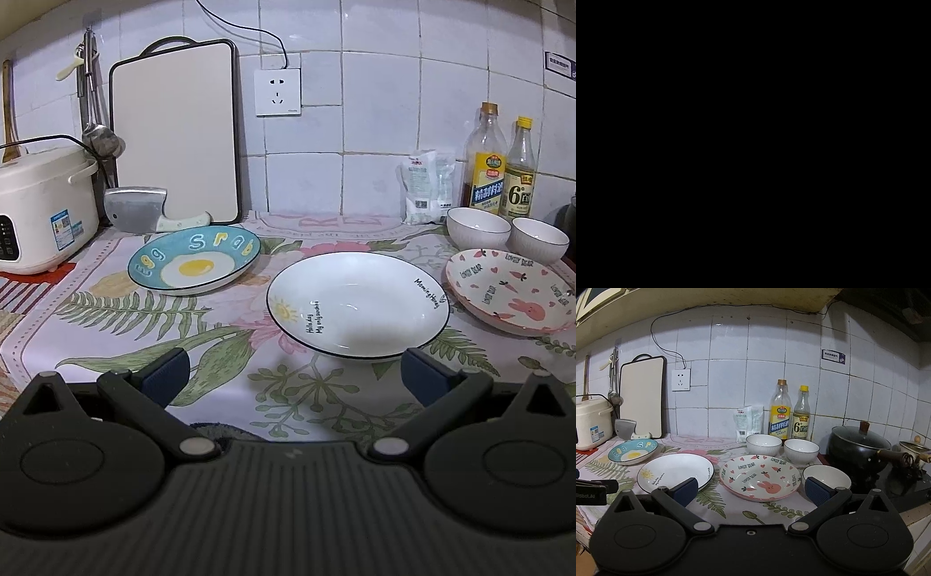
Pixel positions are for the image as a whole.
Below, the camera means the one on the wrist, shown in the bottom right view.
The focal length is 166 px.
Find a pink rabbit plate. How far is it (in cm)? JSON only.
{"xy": [760, 478], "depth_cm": 42.2}
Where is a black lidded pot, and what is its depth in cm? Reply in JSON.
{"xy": [858, 447], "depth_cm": 43.2}
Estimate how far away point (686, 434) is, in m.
0.71
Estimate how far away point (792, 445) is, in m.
0.56
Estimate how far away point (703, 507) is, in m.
0.32
